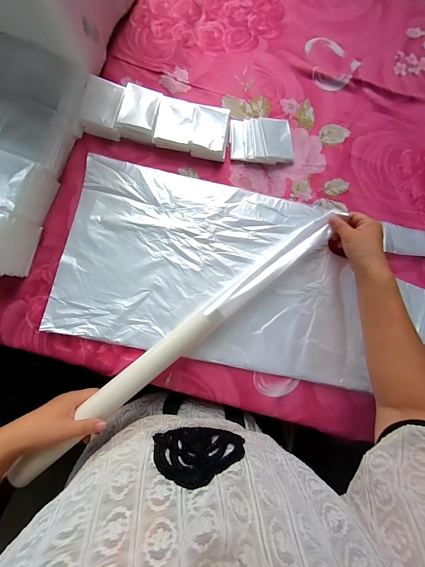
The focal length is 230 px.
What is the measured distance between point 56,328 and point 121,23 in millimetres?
592

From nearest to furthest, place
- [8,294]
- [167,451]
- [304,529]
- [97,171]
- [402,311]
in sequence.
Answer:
[304,529] < [167,451] < [402,311] < [8,294] < [97,171]

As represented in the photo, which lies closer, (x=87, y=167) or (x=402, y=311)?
(x=402, y=311)

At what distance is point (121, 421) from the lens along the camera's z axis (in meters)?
0.40

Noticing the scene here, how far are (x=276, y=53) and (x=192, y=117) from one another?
9.81 inches

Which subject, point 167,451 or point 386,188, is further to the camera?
point 386,188

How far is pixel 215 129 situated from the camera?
0.42 metres

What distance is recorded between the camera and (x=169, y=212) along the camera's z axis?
0.41 m

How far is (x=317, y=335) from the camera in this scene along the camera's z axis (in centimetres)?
40.5

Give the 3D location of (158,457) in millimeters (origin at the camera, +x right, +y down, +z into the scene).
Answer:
(-56, 182, 242)

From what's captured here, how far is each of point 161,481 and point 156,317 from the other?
0.717ft

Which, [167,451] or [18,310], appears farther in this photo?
[18,310]

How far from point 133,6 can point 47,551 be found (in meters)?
0.80

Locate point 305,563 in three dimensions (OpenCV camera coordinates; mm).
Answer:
(70, 213, 175)

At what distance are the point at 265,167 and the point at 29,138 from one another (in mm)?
396

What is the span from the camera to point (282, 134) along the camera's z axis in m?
0.44

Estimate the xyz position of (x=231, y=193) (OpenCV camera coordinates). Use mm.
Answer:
(34, -163, 422)

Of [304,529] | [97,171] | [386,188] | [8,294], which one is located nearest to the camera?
[304,529]

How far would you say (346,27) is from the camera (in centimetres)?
48.7

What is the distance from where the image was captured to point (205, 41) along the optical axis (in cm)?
46.6

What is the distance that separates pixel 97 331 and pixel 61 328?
58 mm

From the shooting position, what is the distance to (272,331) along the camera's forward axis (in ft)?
1.30

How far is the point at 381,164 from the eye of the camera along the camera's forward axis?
45.9cm
